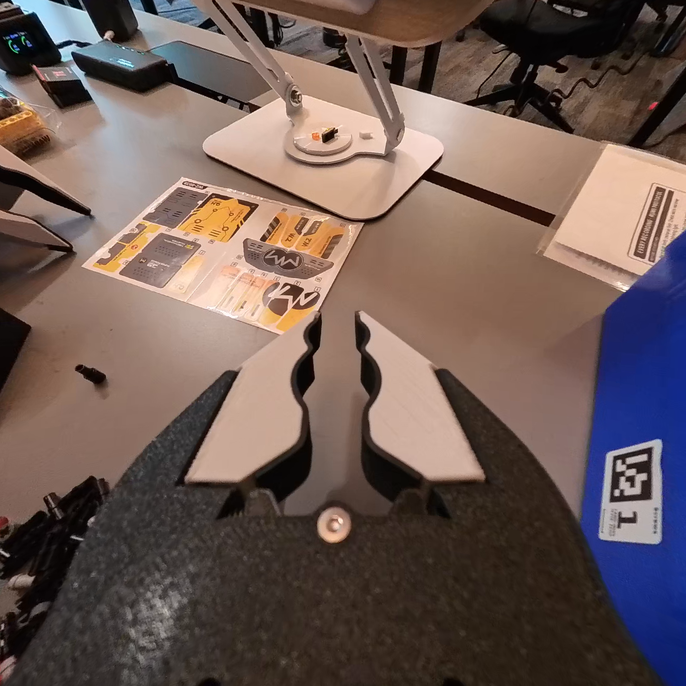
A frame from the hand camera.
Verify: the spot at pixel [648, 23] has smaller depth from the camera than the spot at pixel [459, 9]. no
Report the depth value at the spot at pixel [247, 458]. roughly 6.8 centimeters
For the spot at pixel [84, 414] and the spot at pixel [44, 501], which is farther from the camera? the spot at pixel [84, 414]
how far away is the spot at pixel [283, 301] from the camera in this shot roughly 21.0 centimeters
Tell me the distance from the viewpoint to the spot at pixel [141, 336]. roughly 19.5 centimeters
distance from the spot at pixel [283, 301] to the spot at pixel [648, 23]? roughly 462.7 centimeters
